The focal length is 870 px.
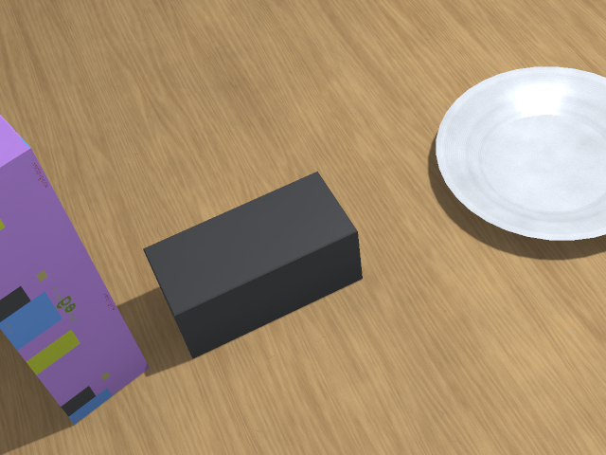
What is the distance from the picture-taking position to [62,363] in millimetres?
503

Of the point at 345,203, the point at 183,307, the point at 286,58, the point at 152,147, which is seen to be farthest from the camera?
the point at 286,58

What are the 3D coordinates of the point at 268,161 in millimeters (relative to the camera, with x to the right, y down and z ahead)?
(-26, -50, 662)

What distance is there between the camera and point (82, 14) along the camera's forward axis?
793 millimetres

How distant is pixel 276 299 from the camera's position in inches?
22.05

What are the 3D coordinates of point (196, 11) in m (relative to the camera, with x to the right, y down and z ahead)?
(-0.095, -0.192, 0.777)

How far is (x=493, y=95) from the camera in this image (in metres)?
0.66

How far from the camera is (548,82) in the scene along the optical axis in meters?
0.66

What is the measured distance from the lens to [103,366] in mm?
532

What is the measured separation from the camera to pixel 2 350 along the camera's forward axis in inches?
23.15

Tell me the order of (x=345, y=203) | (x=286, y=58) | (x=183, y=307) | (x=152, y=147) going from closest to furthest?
(x=183, y=307), (x=345, y=203), (x=152, y=147), (x=286, y=58)

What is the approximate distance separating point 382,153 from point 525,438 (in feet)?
0.79

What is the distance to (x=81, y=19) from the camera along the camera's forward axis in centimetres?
78.9

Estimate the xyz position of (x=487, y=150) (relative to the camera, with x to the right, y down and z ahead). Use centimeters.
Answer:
(13.5, -5.7, 64.0)

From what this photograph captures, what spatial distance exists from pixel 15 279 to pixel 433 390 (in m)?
0.26

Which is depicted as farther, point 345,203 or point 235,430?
point 345,203

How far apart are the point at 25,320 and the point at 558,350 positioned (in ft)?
1.04

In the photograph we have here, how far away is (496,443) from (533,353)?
0.213 ft

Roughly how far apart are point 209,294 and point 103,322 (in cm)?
6.5

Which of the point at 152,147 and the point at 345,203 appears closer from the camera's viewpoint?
the point at 345,203

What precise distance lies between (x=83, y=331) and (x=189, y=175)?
0.20 metres

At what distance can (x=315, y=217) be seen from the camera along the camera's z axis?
0.56 metres

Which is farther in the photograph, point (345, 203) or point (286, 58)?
point (286, 58)
